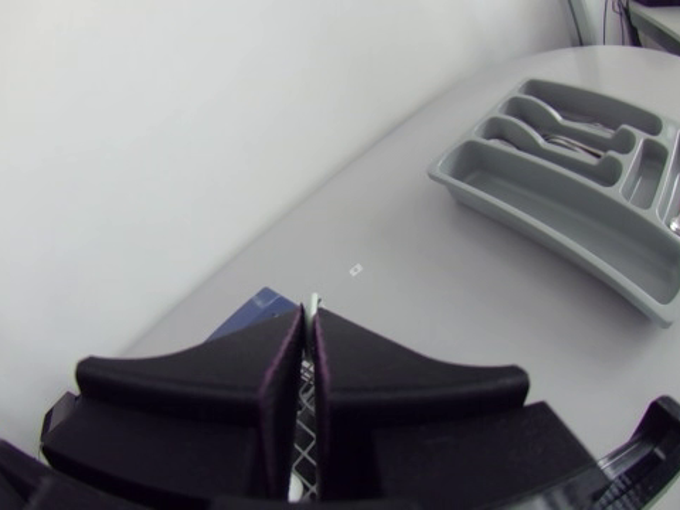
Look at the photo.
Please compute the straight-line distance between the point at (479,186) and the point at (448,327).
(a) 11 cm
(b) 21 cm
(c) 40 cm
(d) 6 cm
b
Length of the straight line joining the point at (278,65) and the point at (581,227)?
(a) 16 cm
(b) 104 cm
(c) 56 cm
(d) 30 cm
c
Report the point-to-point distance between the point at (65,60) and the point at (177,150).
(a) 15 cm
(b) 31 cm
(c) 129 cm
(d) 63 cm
b
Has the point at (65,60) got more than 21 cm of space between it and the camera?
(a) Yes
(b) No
a
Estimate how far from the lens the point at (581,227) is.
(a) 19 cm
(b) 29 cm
b
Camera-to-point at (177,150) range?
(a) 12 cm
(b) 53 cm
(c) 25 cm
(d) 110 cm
b
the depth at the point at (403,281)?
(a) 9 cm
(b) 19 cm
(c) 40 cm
c
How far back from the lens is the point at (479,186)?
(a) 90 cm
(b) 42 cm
b
